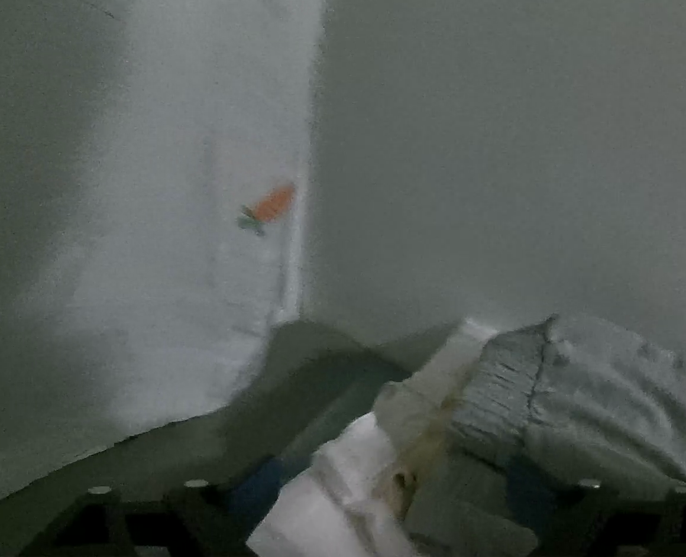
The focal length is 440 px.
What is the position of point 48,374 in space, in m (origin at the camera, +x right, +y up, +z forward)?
(-0.321, -0.086, 0.388)

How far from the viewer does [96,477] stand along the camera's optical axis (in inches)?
14.68

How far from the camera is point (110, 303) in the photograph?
41.9 cm

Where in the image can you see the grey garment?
(601, 401)

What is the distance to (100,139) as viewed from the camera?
352 mm

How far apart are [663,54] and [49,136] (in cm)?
49.7

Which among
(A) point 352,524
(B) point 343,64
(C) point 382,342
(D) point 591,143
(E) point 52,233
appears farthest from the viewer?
(C) point 382,342

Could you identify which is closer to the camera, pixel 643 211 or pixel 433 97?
pixel 643 211

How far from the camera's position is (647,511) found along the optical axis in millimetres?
68

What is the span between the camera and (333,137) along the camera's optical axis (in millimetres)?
456

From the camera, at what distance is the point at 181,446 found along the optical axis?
42.7 centimetres

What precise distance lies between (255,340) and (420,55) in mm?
389

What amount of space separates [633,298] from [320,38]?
399mm

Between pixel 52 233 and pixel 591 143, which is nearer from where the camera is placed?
pixel 591 143

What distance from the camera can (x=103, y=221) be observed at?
38.8cm

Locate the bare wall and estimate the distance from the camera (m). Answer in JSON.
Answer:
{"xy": [571, 135], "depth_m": 0.299}

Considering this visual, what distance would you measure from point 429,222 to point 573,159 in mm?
150

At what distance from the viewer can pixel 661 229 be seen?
268mm

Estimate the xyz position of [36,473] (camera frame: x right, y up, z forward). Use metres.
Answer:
(-0.345, -0.190, 0.359)
